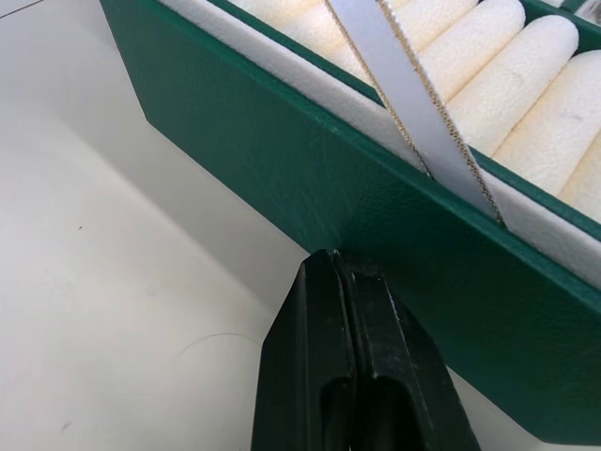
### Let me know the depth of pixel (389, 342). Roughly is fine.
~6 centimetres

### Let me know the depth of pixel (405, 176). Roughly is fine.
~7 centimetres

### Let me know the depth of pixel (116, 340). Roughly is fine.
~10 centimetres

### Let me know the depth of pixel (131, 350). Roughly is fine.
~10 centimetres

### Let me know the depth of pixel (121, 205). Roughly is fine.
~12 centimetres

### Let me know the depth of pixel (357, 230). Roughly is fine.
~8 centimetres

